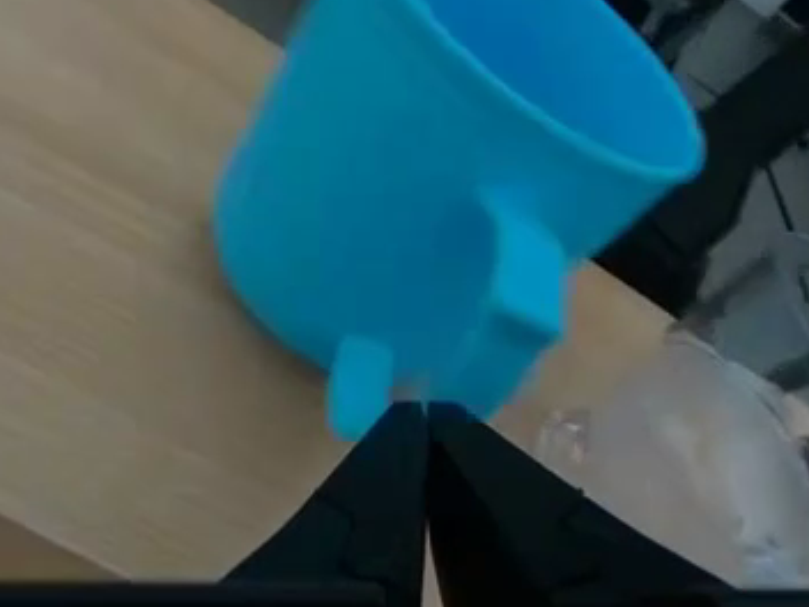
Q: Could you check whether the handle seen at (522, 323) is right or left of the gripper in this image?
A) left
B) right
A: B) right
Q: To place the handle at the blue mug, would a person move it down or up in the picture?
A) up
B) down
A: A) up
